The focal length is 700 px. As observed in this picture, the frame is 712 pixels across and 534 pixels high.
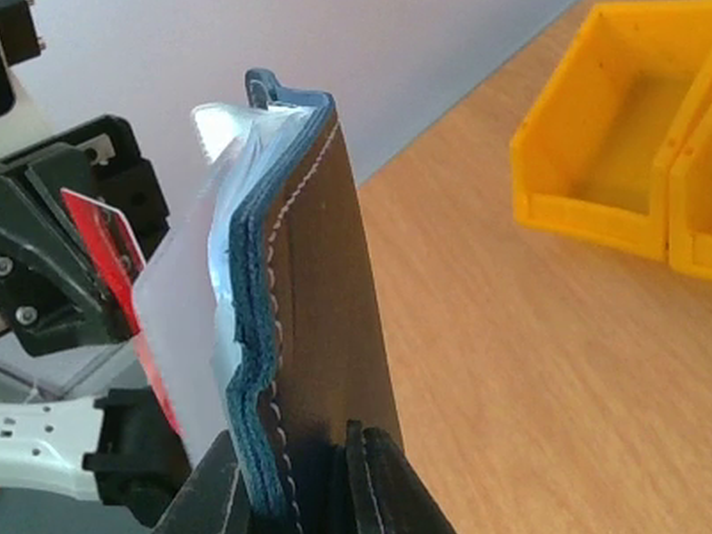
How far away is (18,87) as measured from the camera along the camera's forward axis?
232 millimetres

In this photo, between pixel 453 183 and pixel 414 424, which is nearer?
pixel 414 424

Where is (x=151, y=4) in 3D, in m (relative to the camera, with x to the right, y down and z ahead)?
(-0.191, -0.247, 0.626)

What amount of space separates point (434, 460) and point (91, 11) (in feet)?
1.602

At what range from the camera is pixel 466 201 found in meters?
0.636

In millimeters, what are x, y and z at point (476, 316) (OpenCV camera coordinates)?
(94, 38, 562)

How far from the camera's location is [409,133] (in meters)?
0.797

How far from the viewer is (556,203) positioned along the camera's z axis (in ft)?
1.694

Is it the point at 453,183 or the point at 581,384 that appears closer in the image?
the point at 581,384

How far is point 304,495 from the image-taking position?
0.262 feet

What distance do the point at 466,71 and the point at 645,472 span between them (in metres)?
0.476

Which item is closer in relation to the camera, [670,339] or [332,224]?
[332,224]

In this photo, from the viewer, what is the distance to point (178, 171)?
747mm

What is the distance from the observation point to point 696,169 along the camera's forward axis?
0.432m

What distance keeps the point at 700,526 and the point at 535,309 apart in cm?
17.9

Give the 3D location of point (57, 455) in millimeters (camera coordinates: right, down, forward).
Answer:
(-211, 133, 487)

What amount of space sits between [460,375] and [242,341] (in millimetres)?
486

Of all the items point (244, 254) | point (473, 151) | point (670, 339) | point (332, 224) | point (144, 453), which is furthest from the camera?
point (473, 151)

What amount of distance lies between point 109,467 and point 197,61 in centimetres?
39.3

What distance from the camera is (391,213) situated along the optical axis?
2.258 feet

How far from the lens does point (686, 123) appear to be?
444mm

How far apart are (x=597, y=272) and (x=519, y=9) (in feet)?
1.167

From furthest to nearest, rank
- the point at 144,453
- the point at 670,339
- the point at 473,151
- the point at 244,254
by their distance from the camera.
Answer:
1. the point at 473,151
2. the point at 144,453
3. the point at 670,339
4. the point at 244,254
